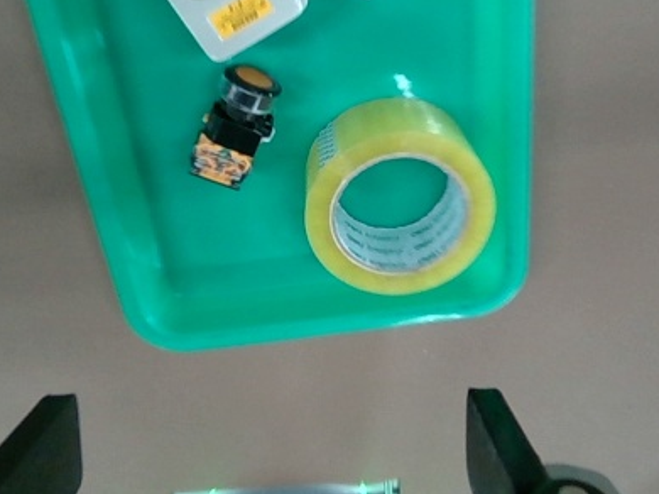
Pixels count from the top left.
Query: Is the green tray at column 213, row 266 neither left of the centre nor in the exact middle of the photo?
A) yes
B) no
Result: B
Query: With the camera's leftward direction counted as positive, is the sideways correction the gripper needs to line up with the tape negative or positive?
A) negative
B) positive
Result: A
